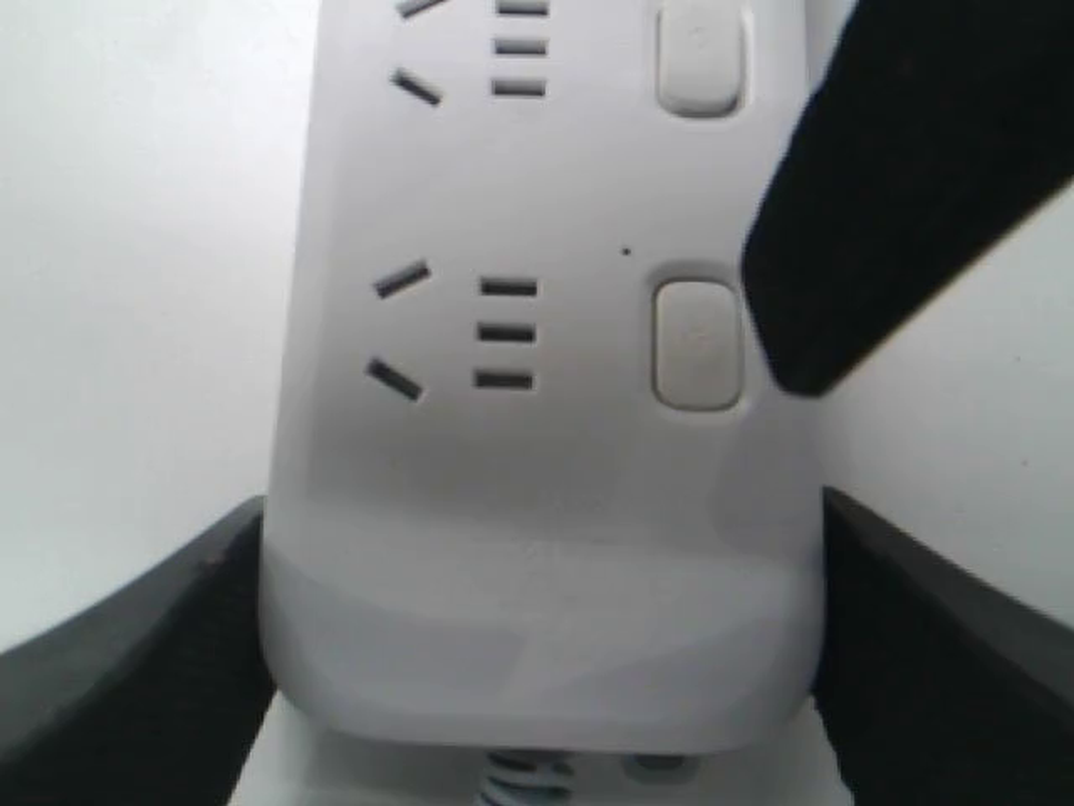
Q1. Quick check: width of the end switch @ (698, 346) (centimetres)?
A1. 1.1 cm

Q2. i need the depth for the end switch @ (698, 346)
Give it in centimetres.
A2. 10.3 cm

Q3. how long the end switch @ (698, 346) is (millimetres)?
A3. 17 mm

